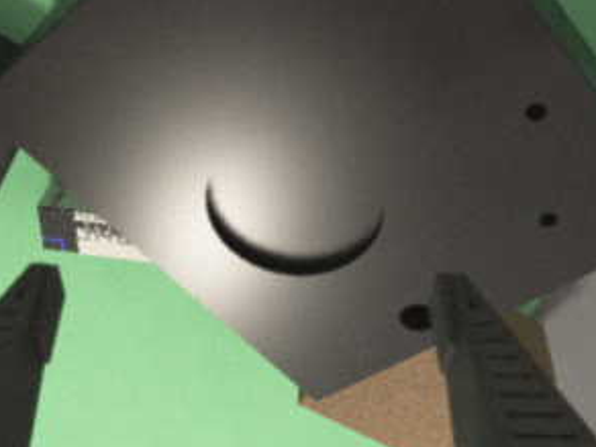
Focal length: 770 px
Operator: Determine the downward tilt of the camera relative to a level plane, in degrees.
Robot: 51 deg
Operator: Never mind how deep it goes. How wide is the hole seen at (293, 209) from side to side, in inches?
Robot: 1.7 inches
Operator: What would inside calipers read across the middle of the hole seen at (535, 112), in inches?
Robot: 0.2 inches
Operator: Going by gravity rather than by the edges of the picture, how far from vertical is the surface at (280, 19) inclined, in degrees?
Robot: 90 deg
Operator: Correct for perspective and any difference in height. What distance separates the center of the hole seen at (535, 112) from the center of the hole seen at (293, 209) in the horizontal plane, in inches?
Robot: 2.4 inches
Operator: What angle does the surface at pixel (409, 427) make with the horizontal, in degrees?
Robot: 0 deg
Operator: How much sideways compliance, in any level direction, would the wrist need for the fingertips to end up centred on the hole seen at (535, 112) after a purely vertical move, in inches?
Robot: 2.3 inches
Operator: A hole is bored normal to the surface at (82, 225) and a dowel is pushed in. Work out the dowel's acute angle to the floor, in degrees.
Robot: 89 deg
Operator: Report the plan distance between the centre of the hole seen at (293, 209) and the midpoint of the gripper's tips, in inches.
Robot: 0.7 inches
